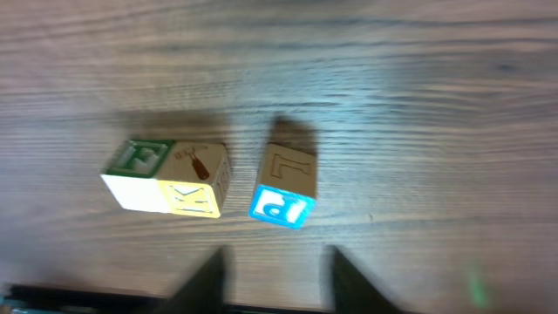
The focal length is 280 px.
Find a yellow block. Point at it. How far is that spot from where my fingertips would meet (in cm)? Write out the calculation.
Where the fingertips would meet: at (275, 259), depth ~ 9.5 cm
Yellow block: at (190, 196), depth ~ 14.8 cm
Ahead = object depth - fingertip depth = 14.8 - 9.5 = 5.3 cm
Right of the fingertips ~ -4.5 cm
Down from the fingertips ~ -1.3 cm
Total distance = sqrt(ahead**2 + right**2 + down**2) = sqrt(5.3**2 + (-4.5)**2 + (-1.3)**2) = 7.1 cm
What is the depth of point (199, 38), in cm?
11.9
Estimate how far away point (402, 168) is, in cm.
15.7
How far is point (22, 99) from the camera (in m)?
0.156
